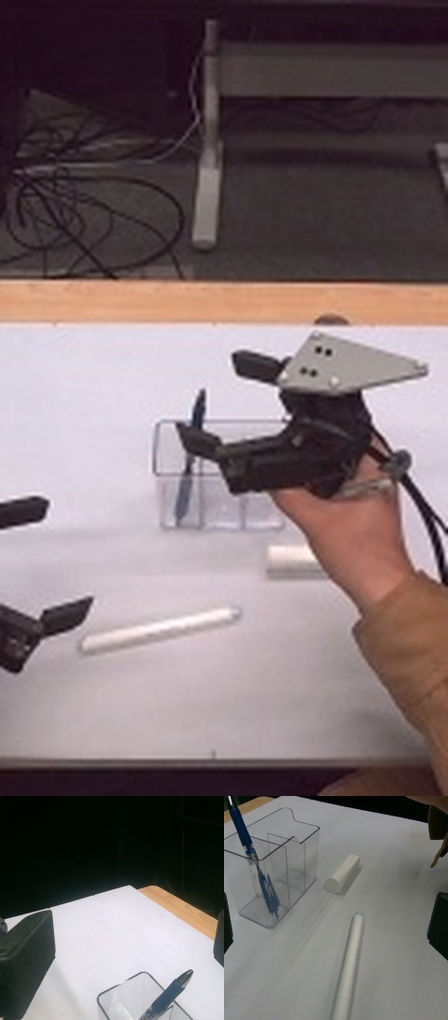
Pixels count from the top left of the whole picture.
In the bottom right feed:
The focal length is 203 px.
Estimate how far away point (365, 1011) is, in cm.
19.3
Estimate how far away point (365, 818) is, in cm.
51.2
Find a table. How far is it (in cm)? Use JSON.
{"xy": [401, 963], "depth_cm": 23.0}
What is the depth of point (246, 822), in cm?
48.4
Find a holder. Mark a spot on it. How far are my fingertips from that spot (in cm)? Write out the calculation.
Where the fingertips would meet: pixel (332, 911), depth ≈ 11.2 cm
Holder: pixel (300, 867), depth ≈ 26.5 cm
Ahead = object depth − fingertip depth = 26.5 − 11.2 = 15.3 cm
Right of the fingertips ≈ -2.7 cm
Down from the fingertips ≈ -5.5 cm
Straight-line distance = √(ahead² + right² + down²) = √(15.3² + (-2.7)² + (-5.5)²) = 16.5 cm
